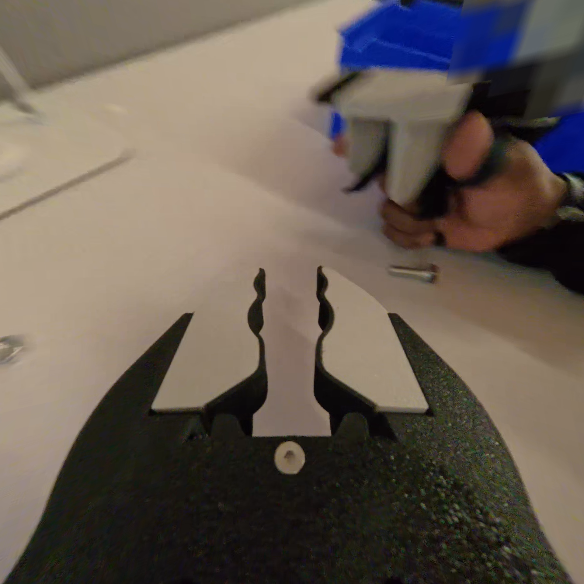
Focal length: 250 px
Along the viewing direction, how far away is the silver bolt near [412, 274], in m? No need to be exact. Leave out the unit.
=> 0.22
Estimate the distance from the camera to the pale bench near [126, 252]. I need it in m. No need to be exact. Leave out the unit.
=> 0.21
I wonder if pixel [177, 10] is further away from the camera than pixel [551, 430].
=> yes
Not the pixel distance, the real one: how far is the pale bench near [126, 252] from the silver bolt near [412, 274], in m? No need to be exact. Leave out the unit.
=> 0.25
